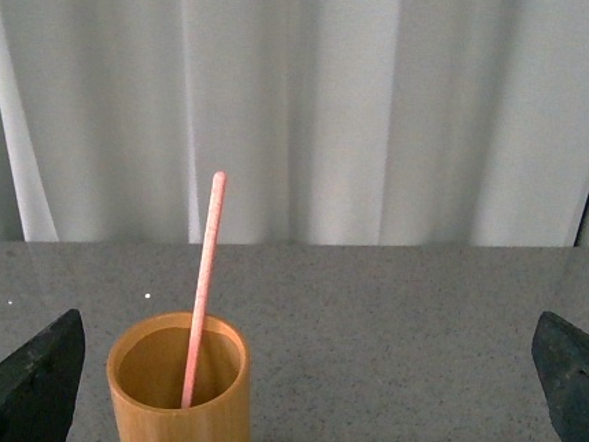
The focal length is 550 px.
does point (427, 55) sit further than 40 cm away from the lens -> Yes
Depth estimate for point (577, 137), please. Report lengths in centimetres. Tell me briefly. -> The range from the camera to point (577, 137) is 59.5 cm.
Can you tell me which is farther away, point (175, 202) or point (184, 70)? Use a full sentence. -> Between point (175, 202) and point (184, 70), the one lying at greater depth is point (175, 202).
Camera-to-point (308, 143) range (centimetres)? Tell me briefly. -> In camera coordinates, point (308, 143) has a depth of 60.6 cm.
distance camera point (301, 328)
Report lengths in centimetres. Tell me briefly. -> The photo places point (301, 328) at a depth of 52.5 cm.
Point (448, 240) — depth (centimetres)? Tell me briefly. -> The distance between the lens and point (448, 240) is 68.0 cm.
